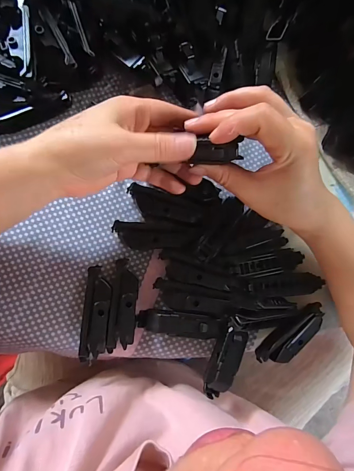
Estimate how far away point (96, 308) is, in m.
0.27
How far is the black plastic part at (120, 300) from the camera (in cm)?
28.2
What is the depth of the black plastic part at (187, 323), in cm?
28.6
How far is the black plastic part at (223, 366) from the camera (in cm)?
28.9
